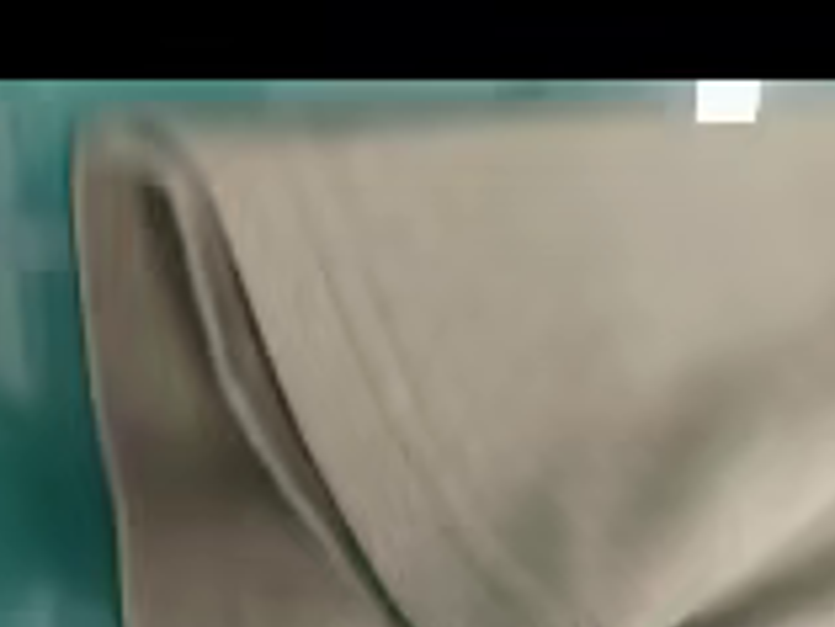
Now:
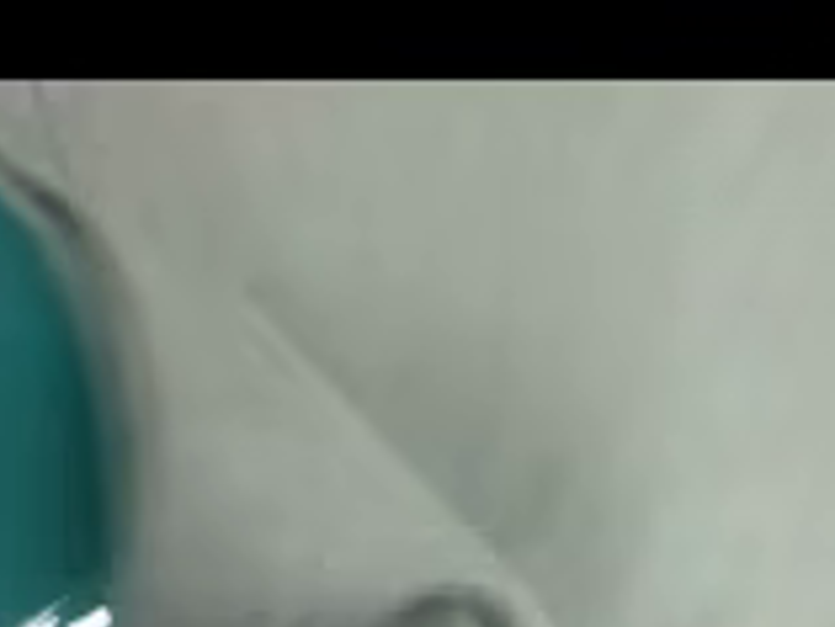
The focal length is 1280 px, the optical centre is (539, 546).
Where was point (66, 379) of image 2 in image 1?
out of view
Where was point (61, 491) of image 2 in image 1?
out of view
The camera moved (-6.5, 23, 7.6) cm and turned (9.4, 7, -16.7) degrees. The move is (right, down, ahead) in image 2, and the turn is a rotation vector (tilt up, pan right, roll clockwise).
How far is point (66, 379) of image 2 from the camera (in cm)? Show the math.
Match in image 1: out of view, so can't triangulate
Depth by eye ≈ 17.5 cm
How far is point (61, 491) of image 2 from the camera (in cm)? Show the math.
Match in image 1: out of view, so can't triangulate
Depth by eye ≈ 18.0 cm
